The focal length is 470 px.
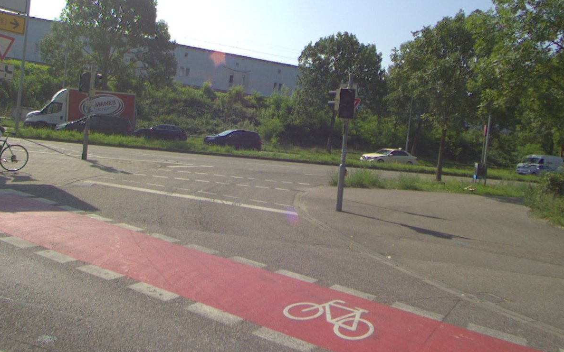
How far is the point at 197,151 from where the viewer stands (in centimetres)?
2687

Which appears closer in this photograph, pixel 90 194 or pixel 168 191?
pixel 90 194

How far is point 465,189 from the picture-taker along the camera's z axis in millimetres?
23976

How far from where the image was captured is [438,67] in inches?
852

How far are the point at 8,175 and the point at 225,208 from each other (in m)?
5.15

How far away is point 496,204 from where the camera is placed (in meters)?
18.3

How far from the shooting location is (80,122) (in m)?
26.1

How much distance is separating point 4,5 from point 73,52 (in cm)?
2865

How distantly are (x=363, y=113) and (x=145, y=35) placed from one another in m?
25.0

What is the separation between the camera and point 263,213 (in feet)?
34.2

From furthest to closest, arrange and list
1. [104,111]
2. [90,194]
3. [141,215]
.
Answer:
[104,111] > [90,194] > [141,215]

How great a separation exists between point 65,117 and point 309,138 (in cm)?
2942

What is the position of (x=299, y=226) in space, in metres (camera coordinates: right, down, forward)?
(0.33, 0.96, 9.57)

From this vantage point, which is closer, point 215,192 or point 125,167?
point 215,192

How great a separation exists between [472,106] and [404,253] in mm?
19256

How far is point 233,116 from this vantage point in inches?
2035

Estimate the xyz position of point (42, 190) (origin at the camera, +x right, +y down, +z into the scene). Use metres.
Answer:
(-4.79, 0.30, 8.98)

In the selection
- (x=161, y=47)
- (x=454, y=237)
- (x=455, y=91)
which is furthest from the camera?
(x=161, y=47)

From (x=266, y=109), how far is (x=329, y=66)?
1372 centimetres

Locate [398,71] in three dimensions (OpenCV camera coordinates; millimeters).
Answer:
(6115, -5324, 25172)

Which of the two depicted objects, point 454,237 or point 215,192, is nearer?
point 454,237

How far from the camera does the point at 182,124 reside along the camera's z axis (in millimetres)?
45848

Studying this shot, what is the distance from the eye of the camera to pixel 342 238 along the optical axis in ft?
29.5
